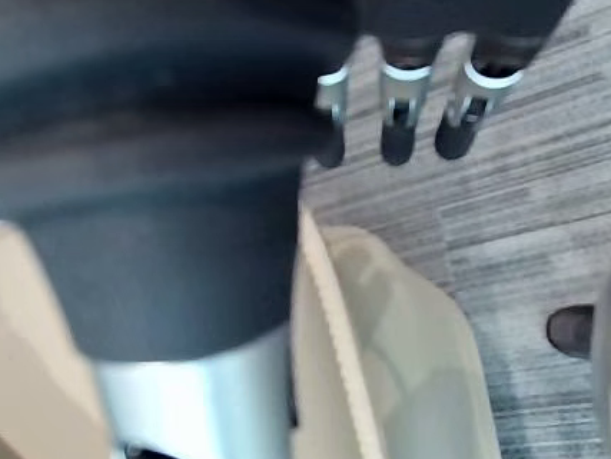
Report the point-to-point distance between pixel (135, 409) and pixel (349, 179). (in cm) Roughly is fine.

Approx. 61 centimetres

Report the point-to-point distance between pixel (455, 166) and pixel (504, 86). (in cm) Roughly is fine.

Approx. 47 centimetres

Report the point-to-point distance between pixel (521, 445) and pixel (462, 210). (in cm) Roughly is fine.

Approx. 29 centimetres

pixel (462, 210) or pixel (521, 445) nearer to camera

Pixel (521, 445)

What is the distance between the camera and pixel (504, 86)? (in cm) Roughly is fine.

Approx. 14 centimetres

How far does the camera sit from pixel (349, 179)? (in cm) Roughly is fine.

Approx. 65 centimetres

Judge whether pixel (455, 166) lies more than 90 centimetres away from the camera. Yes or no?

No

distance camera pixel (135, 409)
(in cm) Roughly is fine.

Approx. 6 centimetres

